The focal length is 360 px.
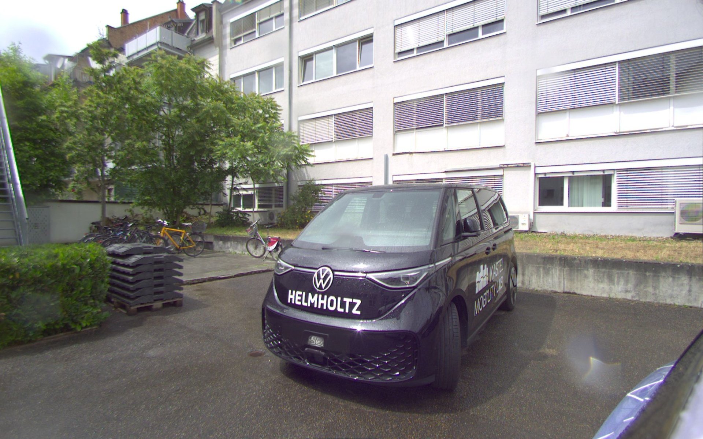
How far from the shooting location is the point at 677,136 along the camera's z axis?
32.7 ft

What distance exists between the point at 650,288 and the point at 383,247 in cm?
556

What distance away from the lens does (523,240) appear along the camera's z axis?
9255 mm

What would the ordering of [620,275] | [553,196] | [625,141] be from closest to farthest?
[620,275] → [625,141] → [553,196]

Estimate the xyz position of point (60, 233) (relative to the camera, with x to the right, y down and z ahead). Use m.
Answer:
(-11.89, 0.75, 15.11)

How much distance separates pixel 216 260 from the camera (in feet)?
34.2

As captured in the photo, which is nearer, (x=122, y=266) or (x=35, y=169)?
(x=122, y=266)

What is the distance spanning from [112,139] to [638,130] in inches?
658

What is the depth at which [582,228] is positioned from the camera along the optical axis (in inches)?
441

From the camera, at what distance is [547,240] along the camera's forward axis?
9.57 meters

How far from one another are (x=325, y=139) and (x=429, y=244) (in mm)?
14247

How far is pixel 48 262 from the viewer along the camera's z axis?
428cm

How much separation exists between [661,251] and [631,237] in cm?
283

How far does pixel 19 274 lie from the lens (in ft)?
13.4

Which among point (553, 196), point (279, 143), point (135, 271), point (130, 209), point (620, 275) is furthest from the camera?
point (130, 209)

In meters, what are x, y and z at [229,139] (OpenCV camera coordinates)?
(-4.03, -2.51, 12.52)

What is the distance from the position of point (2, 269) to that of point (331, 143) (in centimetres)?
1371

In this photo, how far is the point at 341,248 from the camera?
347 cm

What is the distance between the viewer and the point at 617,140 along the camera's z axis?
1064 cm

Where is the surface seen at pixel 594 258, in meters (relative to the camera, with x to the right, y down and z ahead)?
(4.42, 0.74, 6.49)

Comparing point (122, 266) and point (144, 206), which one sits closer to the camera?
point (122, 266)

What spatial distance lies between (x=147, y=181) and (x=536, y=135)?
13973 mm

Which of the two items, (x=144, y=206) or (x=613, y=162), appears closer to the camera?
(x=613, y=162)
